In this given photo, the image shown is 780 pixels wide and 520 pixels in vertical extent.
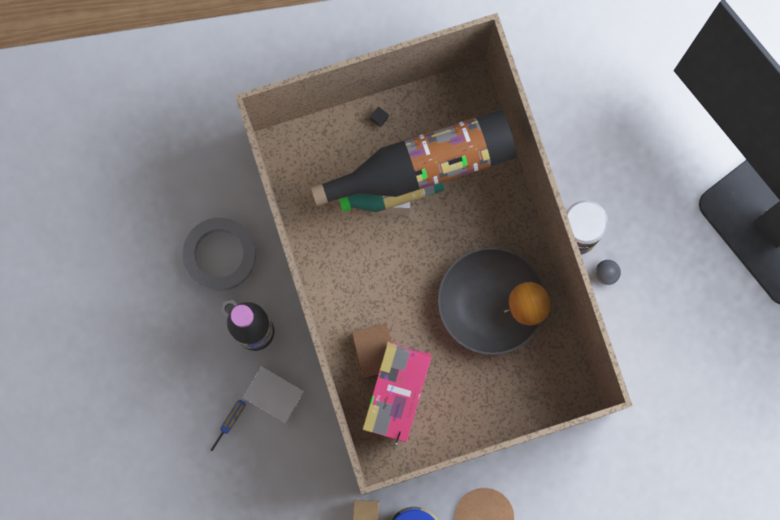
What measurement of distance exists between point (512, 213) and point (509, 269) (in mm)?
92

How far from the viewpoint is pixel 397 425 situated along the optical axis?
7.793ft

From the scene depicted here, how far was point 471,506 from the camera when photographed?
8.047 feet

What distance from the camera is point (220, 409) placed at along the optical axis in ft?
8.129

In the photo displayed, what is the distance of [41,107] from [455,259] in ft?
2.284

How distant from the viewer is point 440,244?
2511mm

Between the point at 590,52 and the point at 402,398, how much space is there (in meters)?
0.640

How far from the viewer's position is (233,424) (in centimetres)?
246.5

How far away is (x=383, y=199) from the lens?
2.406m

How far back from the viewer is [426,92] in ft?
8.353

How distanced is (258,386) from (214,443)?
0.110 m

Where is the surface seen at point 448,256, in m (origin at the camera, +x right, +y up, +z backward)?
(0.091, 0.006, -2.509)

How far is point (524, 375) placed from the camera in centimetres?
248.2

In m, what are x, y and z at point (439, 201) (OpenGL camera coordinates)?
(0.077, 0.092, -2.521)
